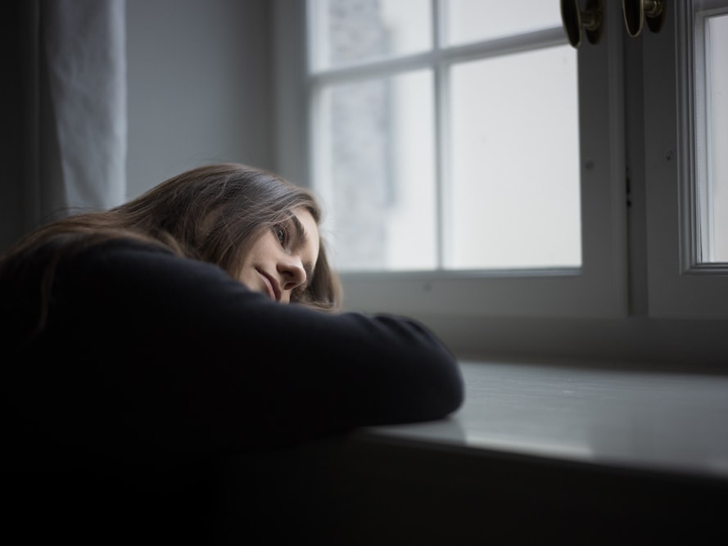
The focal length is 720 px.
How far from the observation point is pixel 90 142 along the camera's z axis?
1186 mm

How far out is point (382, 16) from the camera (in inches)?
58.5

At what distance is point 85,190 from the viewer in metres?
1.19

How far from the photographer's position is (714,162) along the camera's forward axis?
1.07 metres

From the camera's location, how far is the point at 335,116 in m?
1.58

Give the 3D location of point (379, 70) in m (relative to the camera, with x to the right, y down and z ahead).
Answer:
(0.03, -0.42, 1.48)

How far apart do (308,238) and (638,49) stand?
60 cm

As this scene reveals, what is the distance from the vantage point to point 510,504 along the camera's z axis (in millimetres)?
613

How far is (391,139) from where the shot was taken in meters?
1.49

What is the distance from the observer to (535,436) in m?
0.63

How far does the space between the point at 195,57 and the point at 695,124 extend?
3.20 ft

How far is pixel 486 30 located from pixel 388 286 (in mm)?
522

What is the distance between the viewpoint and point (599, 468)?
1.80 feet

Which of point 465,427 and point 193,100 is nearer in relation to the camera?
point 465,427

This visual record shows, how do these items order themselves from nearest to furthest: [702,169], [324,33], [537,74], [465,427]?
[465,427], [702,169], [537,74], [324,33]

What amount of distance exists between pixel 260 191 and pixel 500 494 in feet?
2.00

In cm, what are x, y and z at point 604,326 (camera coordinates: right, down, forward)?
(40, 9, 118)

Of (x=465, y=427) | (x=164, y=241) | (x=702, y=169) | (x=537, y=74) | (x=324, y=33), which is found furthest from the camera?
(x=324, y=33)

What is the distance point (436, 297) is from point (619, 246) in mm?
360

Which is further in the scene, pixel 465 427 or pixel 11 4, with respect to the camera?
pixel 11 4

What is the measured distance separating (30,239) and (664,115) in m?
0.90

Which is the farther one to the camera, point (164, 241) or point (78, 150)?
point (78, 150)

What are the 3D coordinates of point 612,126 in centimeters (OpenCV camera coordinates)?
(40, -24, 114)
